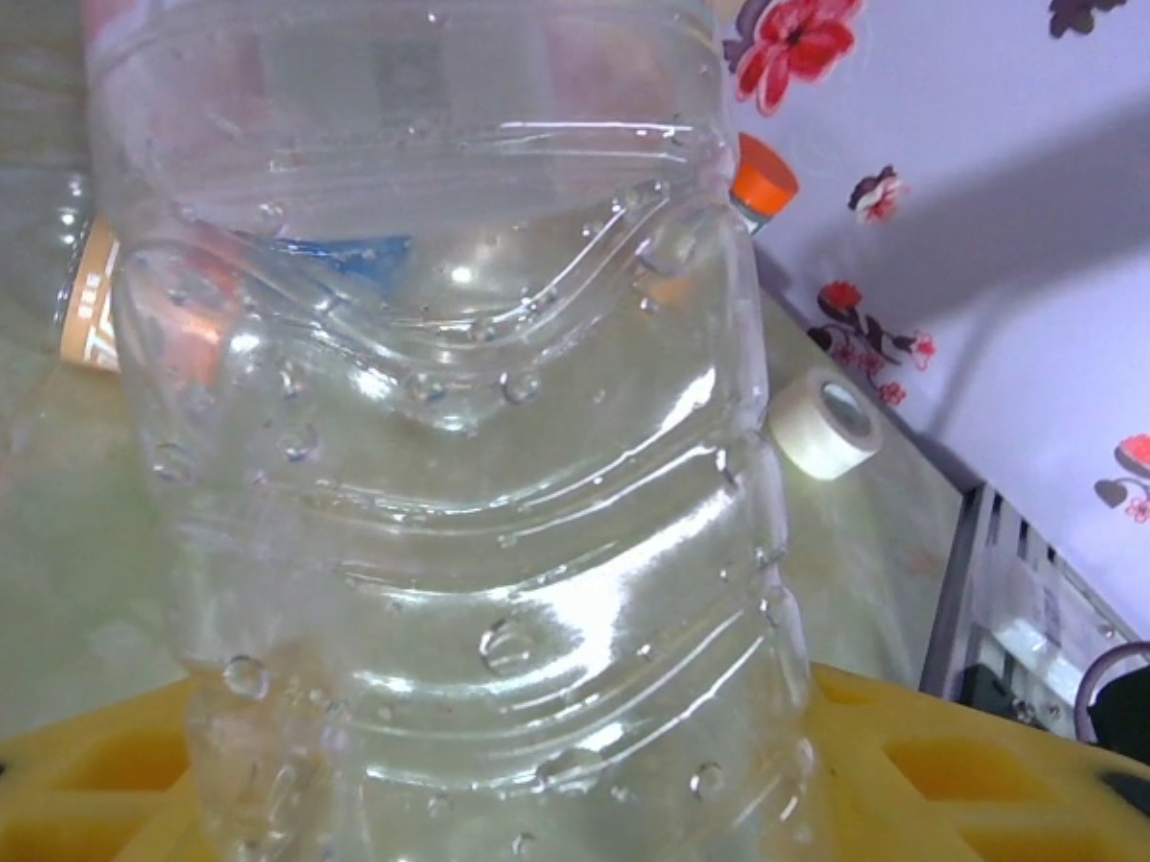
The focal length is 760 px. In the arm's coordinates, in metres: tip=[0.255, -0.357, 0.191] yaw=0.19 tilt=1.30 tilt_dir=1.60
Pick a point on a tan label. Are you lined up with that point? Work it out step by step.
Tan label: pixel (91, 302)
Spot straight below the gripper: below the picture
Offset right in the picture ≈ -0.093 m
Offset up in the picture ≈ 0.136 m
Picture right, in the arm's axes = (cos(yaw), sin(yaw)) = (cos(0.19), sin(0.19)) = (0.982, 0.189)
Picture up, in the arm's axes = (-sin(yaw), cos(yaw)) = (-0.189, 0.982)
Move = offset right * picture right + offset up * picture up = -0.093 * (0.982, 0.189) + 0.136 * (-0.189, 0.982) = (-0.117, 0.116) m
Target = tip + move = (0.255, -0.357) + (-0.117, 0.116) = (0.138, -0.241) m
Length of the move = sqrt((-0.117)^2 + 0.116^2) = 0.165 m
Lined up (within 0.02 m)? 0.165 >= 0.02, so no
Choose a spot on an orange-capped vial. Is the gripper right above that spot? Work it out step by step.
Orange-capped vial: pixel (763, 175)
Spot straight below the gripper: below the picture
Offset right in the picture ≈ 0.176 m
Offset up in the picture ≈ 0.354 m
Picture right, in the arm's axes = (cos(yaw), sin(yaw)) = (cos(0.19), sin(0.19)) = (0.982, 0.189)
Picture up, in the arm's axes = (-sin(yaw), cos(yaw)) = (-0.189, 0.982)
Move = offset right * picture right + offset up * picture up = 0.176 * (0.982, 0.189) + 0.354 * (-0.189, 0.982) = (0.106, 0.381) m
Target = tip + move = (0.255, -0.357) + (0.106, 0.381) = (0.361, 0.024) m
Length of the move = sqrt(0.106^2 + 0.381^2) = 0.395 m
Lined up (within 0.02 m)? 0.395 >= 0.02, so no
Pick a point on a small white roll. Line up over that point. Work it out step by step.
Small white roll: pixel (824, 423)
Spot straight below the gripper: below the picture
Offset right in the picture ≈ 0.277 m
Offset up in the picture ≈ 0.268 m
Picture right, in the arm's axes = (cos(yaw), sin(yaw)) = (cos(0.19), sin(0.19)) = (0.982, 0.189)
Picture up, in the arm's axes = (-sin(yaw), cos(yaw)) = (-0.189, 0.982)
Move = offset right * picture right + offset up * picture up = 0.277 * (0.982, 0.189) + 0.268 * (-0.189, 0.982) = (0.221, 0.316) m
Target = tip + move = (0.255, -0.357) + (0.221, 0.316) = (0.476, -0.041) m
Length of the move = sqrt(0.221^2 + 0.316^2) = 0.386 m
Lined up before moving (within 0.02 m)? 0.386 >= 0.02, so no
